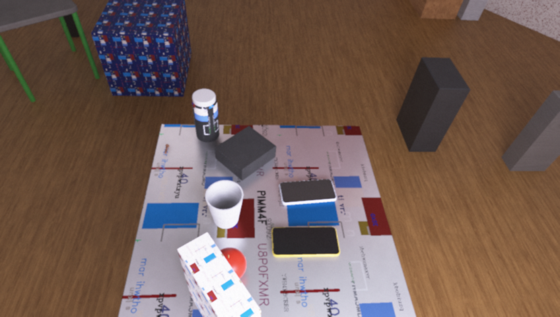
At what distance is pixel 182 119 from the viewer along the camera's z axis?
2.11m

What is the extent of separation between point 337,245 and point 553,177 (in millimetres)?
1773

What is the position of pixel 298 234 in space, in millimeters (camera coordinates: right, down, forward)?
(45, 181, 875)

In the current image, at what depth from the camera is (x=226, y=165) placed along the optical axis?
100.2cm

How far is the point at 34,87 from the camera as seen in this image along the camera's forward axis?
2208 millimetres

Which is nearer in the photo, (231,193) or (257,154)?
(231,193)

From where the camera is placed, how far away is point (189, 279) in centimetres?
66.1

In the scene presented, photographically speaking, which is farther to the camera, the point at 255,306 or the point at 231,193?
the point at 231,193

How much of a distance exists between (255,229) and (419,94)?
4.632ft

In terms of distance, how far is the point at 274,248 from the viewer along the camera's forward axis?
84.5 cm

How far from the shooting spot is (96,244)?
5.118 ft

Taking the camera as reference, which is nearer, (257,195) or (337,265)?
(337,265)

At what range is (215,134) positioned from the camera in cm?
105.3

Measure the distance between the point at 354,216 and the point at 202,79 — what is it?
1.73m

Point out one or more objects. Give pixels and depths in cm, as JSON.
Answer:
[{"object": "cup", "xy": [224, 200], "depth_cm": 89.7}, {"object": "phone", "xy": [304, 242], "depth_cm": 86.2}, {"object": "jar", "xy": [205, 115], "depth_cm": 98.3}, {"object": "box", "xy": [245, 152], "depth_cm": 98.8}]

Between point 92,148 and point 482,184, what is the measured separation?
205.9 cm

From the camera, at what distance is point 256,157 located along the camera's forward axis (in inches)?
38.56

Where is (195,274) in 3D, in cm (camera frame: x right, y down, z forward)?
(-13.6, 18.6, 58.7)
